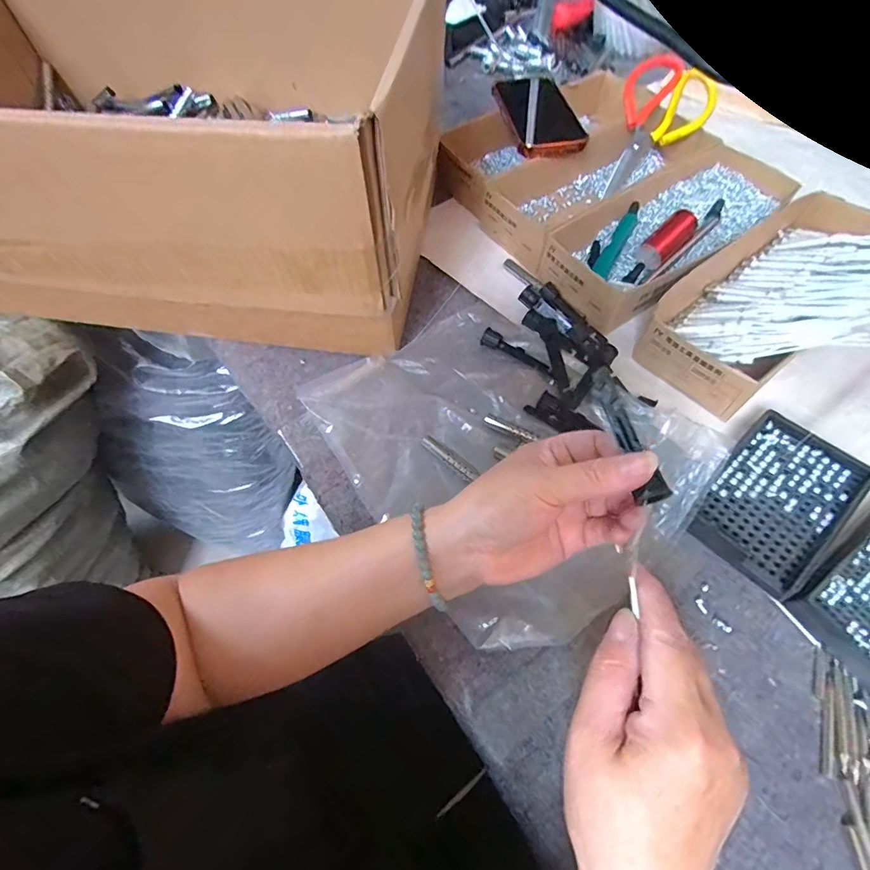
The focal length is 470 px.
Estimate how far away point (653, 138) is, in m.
0.545
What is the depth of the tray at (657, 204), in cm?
51.2
